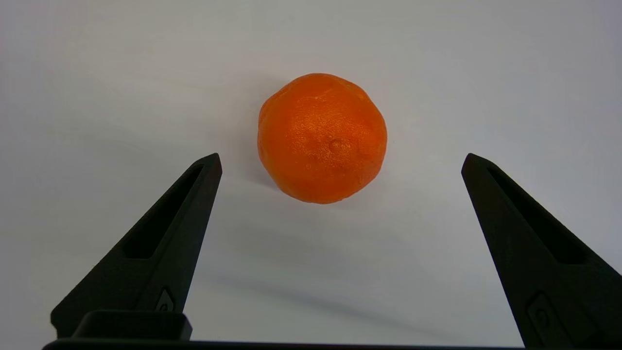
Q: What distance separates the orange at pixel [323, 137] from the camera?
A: Estimated at 14.2 cm.
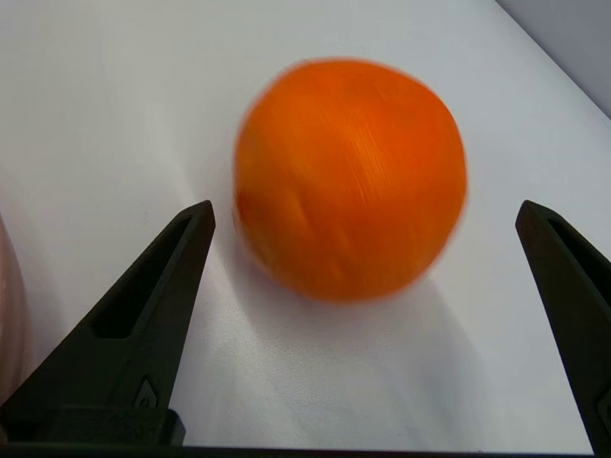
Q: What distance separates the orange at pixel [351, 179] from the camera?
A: Estimated at 10.9 cm.
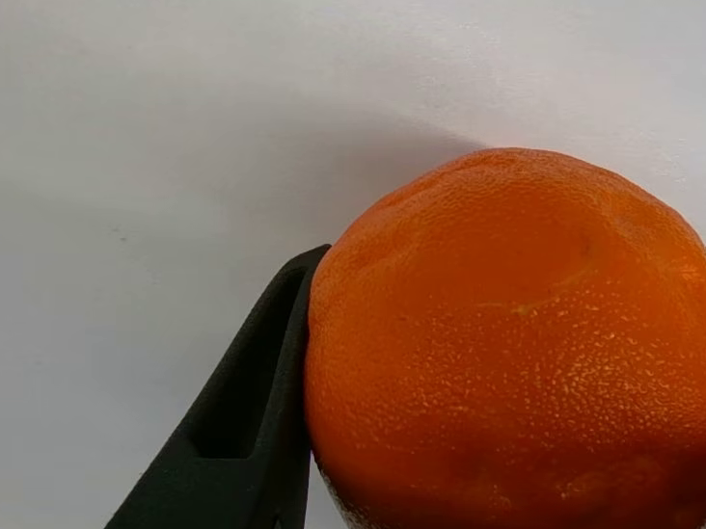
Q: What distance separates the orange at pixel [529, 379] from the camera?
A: Estimated at 7.2 cm.
